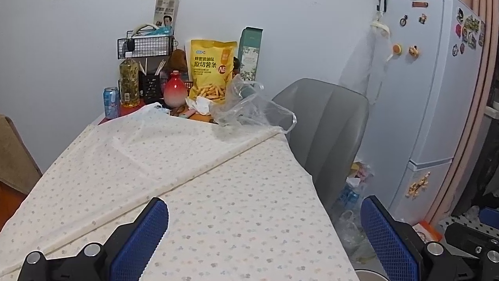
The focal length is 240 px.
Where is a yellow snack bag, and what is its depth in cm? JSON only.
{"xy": [209, 57], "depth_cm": 96.5}
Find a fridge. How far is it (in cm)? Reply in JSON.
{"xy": [419, 112], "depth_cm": 102.1}
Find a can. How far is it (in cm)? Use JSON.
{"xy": [110, 94], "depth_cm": 74.5}
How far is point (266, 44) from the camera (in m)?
1.209
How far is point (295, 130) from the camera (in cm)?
107.8
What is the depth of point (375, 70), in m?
1.302
